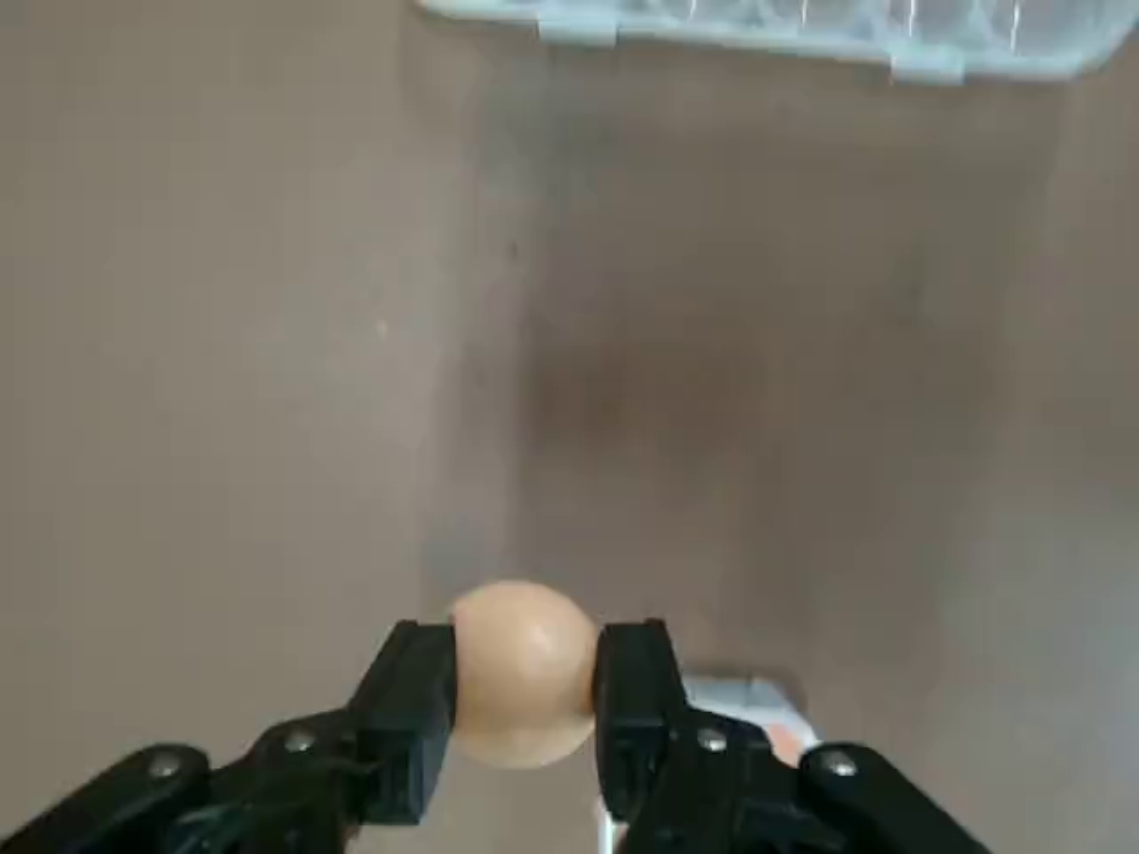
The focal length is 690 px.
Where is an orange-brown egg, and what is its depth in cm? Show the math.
Position in the image: (520, 669)
Edges: (524, 580), (524, 769)
Apparent size = 769 - 580 = 189 px
True size ~ 3.5 cm
Depth = focal length * true size / apparent size = 690 * 3.5 / 189 = 12.8 cm
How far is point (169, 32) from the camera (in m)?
0.279
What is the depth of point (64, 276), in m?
0.291
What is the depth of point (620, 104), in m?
0.299
